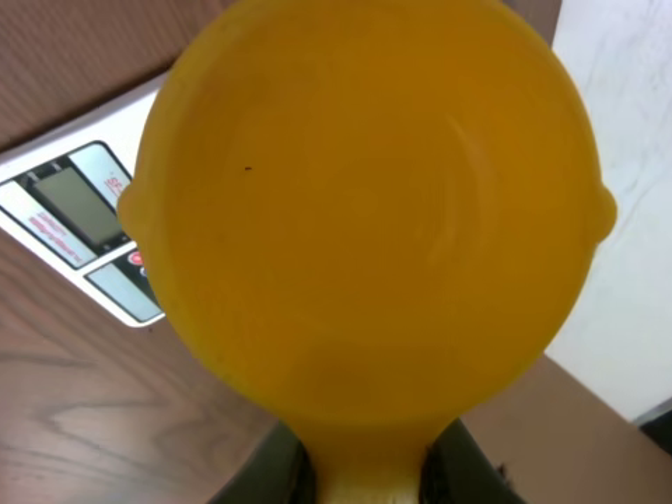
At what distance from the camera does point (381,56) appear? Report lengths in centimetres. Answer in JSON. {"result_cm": 7.3}
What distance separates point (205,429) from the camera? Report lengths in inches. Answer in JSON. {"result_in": 20.3}
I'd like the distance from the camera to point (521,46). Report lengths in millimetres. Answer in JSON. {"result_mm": 69}
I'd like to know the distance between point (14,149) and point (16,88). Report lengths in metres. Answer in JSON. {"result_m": 0.026}
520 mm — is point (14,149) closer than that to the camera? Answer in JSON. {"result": true}
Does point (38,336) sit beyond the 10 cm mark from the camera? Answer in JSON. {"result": true}
